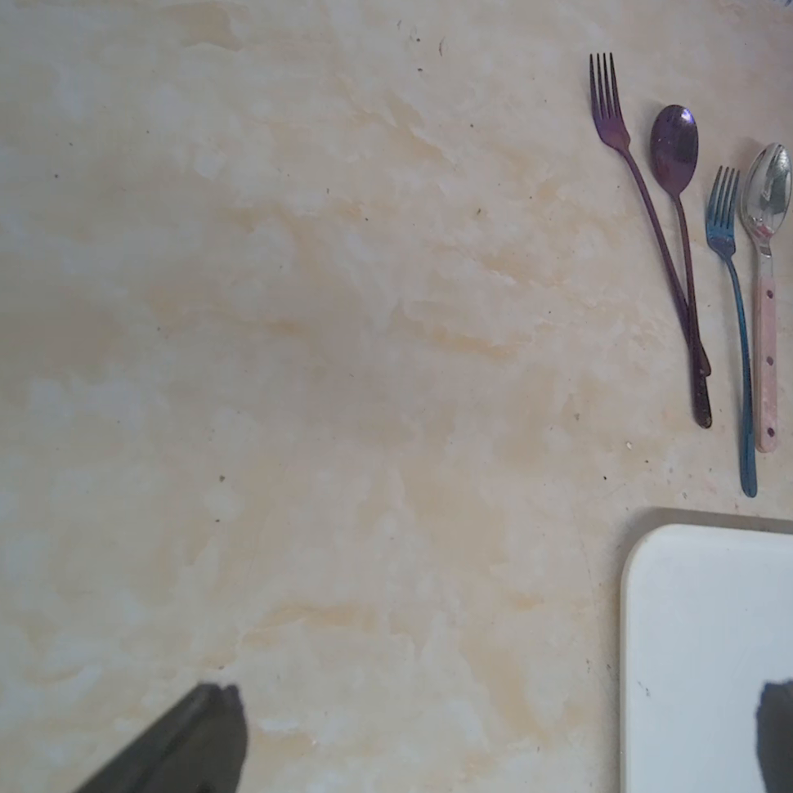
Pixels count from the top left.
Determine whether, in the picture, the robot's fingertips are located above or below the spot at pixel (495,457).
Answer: below
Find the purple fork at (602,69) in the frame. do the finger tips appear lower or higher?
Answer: lower
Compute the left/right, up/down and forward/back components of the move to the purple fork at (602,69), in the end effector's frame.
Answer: right 87 millimetres, up 92 millimetres, forward 353 millimetres
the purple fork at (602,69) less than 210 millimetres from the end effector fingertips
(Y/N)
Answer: N
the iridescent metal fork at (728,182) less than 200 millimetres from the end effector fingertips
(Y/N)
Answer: N
